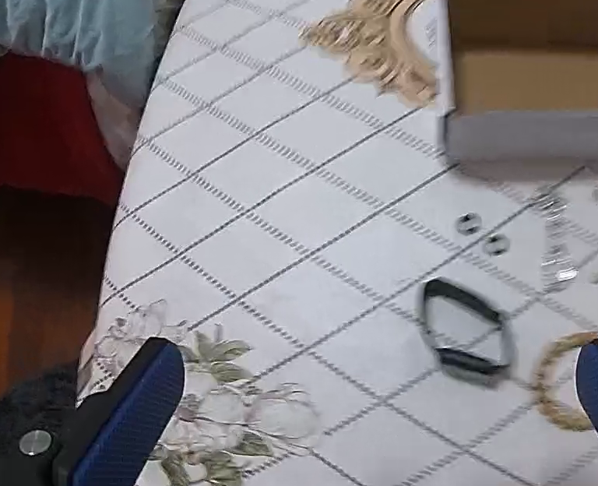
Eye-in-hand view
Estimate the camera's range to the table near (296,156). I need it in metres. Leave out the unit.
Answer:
0.378
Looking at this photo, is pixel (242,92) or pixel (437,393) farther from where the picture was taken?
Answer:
pixel (242,92)
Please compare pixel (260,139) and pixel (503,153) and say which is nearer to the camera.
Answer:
pixel (503,153)
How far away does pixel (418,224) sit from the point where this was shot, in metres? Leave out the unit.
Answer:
0.336
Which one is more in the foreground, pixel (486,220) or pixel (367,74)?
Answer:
pixel (486,220)
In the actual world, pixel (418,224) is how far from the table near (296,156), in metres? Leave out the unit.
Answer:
0.113
